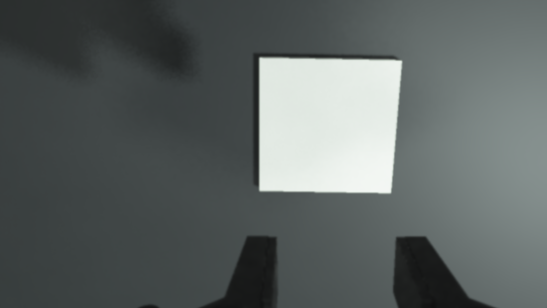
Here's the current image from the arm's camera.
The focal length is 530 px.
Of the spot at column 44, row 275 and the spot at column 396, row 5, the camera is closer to the spot at column 396, row 5.
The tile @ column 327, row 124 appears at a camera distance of 0.231 m.
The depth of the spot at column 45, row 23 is 0.226 m.
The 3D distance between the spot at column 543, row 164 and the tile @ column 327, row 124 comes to 0.102 m.
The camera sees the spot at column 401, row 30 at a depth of 0.222 m.
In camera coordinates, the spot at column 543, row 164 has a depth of 0.239 m.
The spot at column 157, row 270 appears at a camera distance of 0.261 m.
